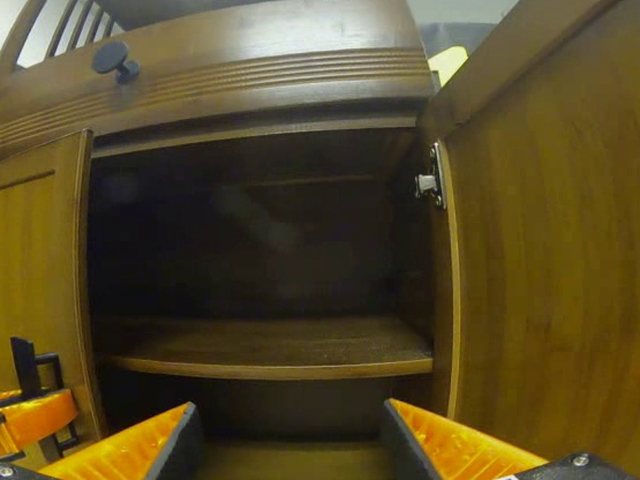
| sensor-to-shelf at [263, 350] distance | 340 millimetres |
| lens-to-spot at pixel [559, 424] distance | 117 millimetres |
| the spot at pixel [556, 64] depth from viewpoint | 112 millimetres |
